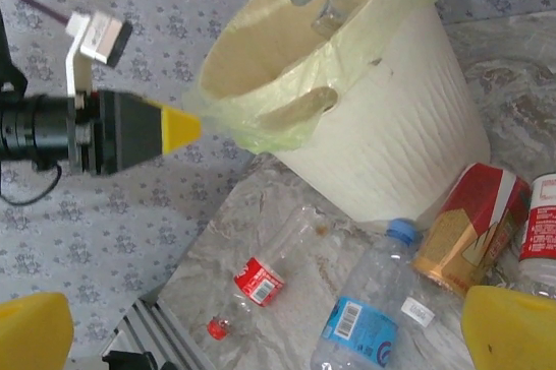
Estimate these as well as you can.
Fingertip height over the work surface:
373 mm.
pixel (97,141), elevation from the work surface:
373 mm.
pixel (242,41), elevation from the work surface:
271 mm.
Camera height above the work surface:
443 mm.
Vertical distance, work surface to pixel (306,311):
0 mm.
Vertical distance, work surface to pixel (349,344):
69 mm.
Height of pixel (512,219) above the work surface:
36 mm.
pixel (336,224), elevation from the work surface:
0 mm.
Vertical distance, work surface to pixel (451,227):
64 mm.
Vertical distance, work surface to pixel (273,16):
263 mm.
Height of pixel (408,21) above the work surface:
254 mm.
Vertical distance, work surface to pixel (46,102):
412 mm.
